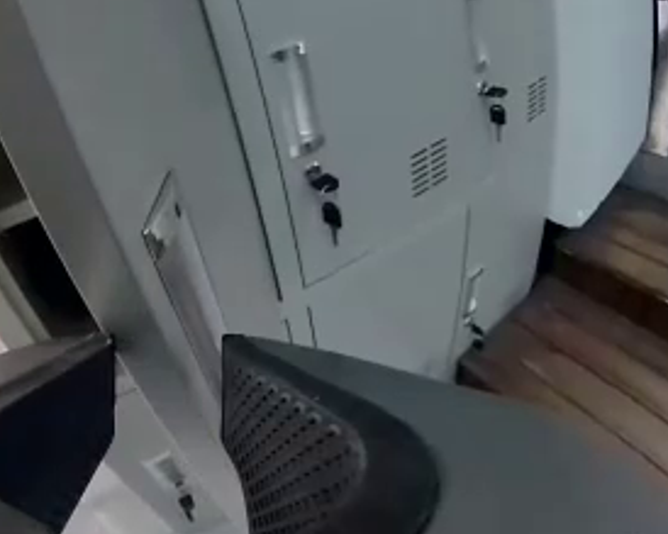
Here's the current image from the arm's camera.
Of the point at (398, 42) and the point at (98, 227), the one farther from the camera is the point at (398, 42).
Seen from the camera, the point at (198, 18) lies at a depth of 9 inches.
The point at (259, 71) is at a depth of 11 inches.
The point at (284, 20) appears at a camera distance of 11 inches.
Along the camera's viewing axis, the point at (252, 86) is 12 inches out.
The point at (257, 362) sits 4 inches from the camera.
